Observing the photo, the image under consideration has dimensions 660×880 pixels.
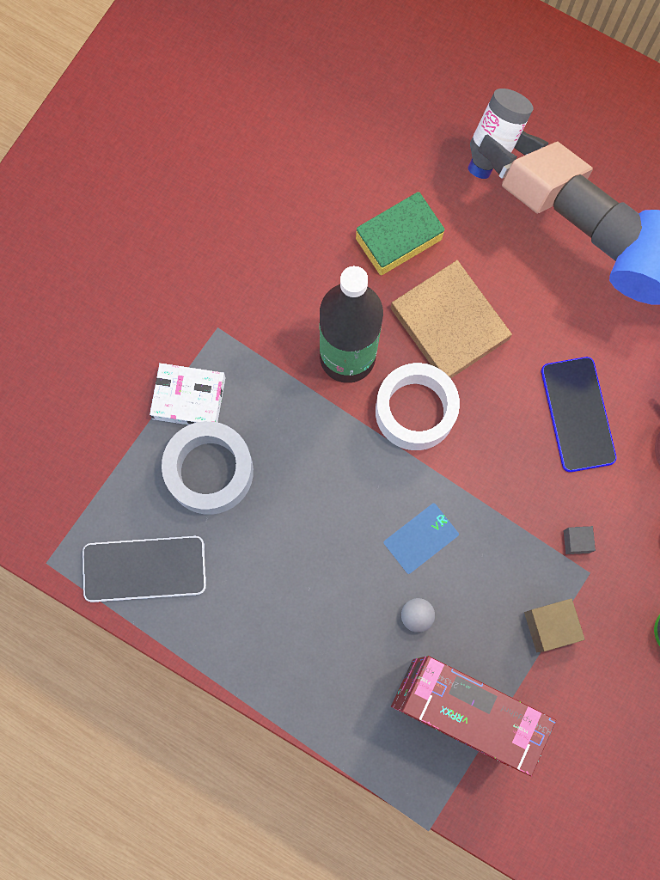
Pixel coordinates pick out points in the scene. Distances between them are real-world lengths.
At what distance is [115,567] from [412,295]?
1.741ft

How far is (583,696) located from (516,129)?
2.337 feet

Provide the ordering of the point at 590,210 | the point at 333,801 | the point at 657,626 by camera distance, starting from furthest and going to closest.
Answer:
the point at 333,801 → the point at 657,626 → the point at 590,210

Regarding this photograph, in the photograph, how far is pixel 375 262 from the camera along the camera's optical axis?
1543mm

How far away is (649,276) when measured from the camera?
1.295 meters

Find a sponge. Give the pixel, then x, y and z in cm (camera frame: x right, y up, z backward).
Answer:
[400, 233], at (9.4, 27.9, -153.3)

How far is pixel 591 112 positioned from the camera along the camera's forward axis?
1611mm

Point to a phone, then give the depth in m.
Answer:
(143, 569), 1.465 m

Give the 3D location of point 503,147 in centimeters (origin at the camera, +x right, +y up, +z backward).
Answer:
(20.9, 35.4, -137.5)

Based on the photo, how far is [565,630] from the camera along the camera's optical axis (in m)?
1.409

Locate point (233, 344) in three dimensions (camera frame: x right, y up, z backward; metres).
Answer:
(-0.131, 0.130, -1.536)

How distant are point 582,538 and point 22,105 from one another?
1.614 meters

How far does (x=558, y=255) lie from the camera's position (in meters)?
1.567

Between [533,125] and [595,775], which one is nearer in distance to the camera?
[595,775]

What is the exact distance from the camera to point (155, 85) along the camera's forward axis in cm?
161.4

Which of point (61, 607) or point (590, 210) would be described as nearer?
point (590, 210)

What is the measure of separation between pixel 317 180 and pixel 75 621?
1056mm

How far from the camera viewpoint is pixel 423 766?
1426 millimetres

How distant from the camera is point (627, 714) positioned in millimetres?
1441
